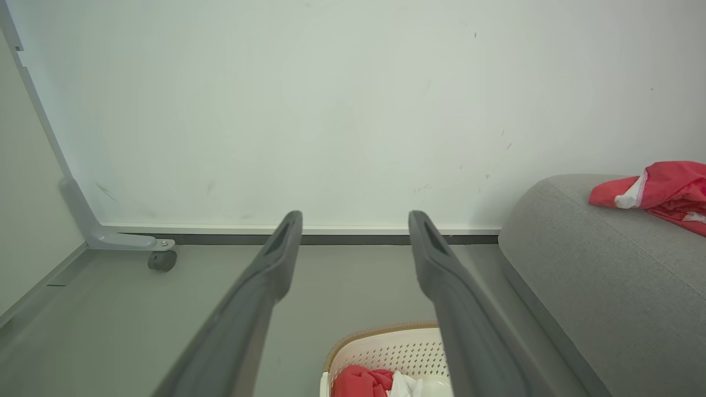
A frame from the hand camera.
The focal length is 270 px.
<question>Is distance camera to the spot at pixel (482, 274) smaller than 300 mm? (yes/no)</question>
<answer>no</answer>
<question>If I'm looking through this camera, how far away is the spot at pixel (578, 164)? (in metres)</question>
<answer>0.772 m</answer>
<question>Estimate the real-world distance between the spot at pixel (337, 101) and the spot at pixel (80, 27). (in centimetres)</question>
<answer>51.9 cm</answer>
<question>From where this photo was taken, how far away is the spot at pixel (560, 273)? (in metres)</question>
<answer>0.541 m</answer>
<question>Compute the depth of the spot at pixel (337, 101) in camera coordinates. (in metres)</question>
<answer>0.611 m</answer>
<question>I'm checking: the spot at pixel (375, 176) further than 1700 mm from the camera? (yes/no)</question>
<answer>no</answer>
